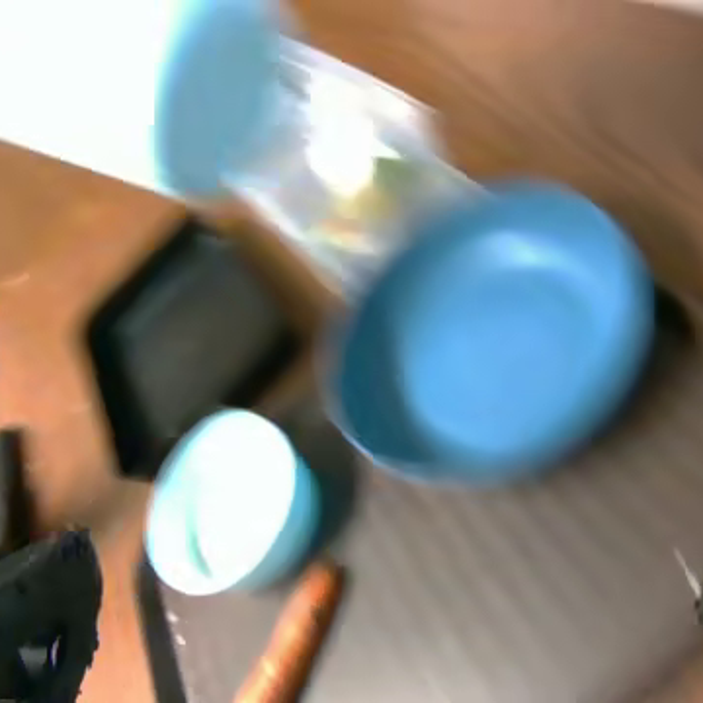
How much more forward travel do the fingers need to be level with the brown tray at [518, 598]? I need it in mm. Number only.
178
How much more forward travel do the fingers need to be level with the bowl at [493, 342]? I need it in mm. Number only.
316
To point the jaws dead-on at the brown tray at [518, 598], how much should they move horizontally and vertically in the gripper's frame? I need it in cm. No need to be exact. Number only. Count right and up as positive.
(6, -19)
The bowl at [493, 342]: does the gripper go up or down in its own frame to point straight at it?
down
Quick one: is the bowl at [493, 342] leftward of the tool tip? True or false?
False.
